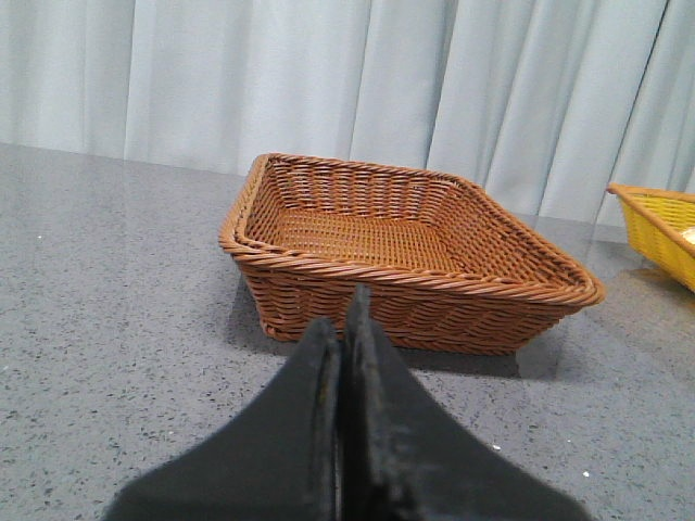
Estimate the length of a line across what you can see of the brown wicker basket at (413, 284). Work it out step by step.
Physical size ≈ 23.9 cm
Edge pixels: (218, 240), (596, 278)
Size in pixels = sqrt((596 - 218)^2 + (278 - 240)^2) = 380 px
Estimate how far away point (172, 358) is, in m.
0.306
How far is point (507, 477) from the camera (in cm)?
5.9
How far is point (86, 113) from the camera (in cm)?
74.0
